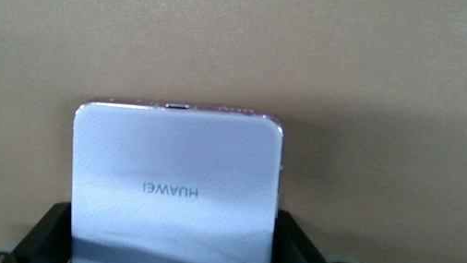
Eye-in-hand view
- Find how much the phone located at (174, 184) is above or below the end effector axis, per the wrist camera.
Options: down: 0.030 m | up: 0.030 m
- up: 0.030 m
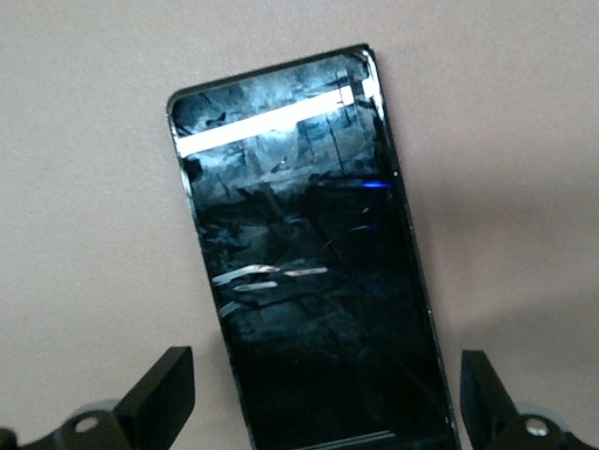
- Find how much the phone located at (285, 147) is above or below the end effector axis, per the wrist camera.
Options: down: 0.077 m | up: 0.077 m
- up: 0.077 m
